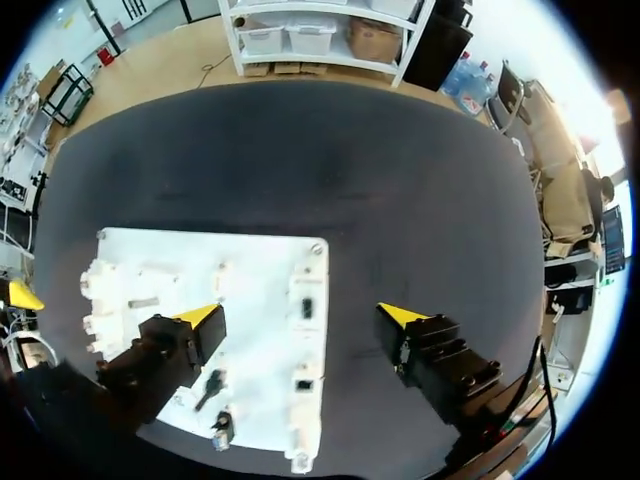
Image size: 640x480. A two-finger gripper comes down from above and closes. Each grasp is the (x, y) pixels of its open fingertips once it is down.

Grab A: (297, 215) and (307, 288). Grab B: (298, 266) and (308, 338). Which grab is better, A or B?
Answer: B

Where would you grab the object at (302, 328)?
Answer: [[278, 302], [335, 302]]

